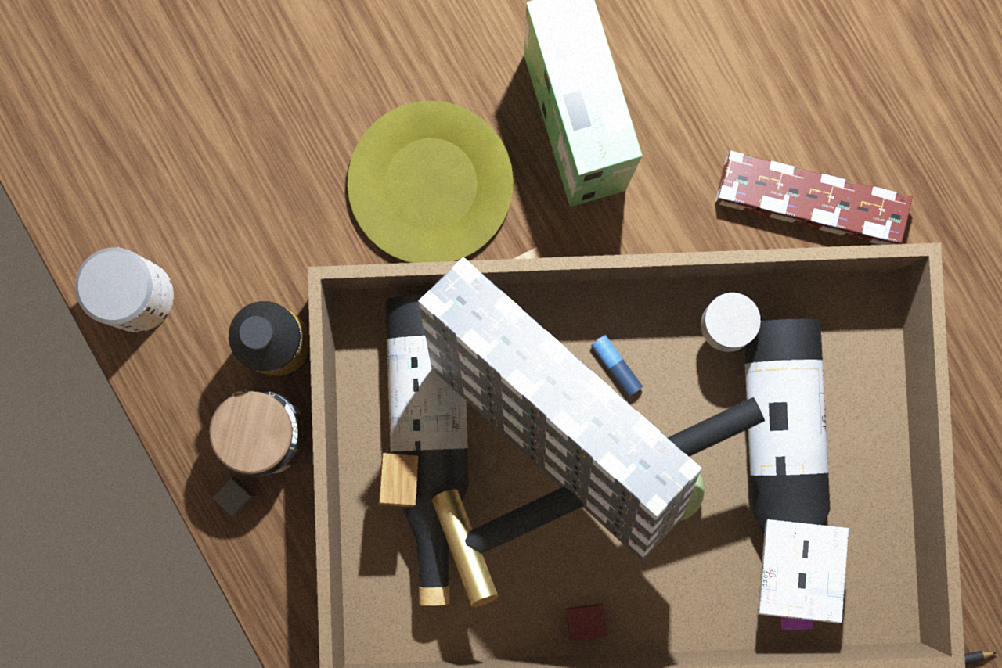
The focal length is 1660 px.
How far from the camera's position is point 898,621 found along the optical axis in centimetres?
165.9

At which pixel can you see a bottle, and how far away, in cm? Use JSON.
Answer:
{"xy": [269, 339], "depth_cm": 151.9}

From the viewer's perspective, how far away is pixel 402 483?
5.156 feet

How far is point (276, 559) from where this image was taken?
5.470ft

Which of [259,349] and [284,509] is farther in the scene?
[284,509]

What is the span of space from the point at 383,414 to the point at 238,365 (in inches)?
6.15

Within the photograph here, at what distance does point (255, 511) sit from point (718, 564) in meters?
0.469

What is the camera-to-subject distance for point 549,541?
166.5 cm

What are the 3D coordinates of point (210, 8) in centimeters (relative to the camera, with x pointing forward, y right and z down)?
(170.7, -30.0, -33.6)

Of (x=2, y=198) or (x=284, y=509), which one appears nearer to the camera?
(x=284, y=509)

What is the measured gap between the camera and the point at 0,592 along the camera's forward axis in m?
2.419

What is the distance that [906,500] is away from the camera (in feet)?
5.471

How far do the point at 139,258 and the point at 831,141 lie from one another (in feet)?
2.312

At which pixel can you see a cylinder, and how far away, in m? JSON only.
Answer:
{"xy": [730, 322], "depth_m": 1.586}

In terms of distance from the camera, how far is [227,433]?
1.579 metres

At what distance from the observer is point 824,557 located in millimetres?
1572

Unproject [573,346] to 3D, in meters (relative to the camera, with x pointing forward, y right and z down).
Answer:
(1.679, 0.073, 0.013)

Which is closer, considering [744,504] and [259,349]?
[259,349]

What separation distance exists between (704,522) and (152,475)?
104.8 centimetres
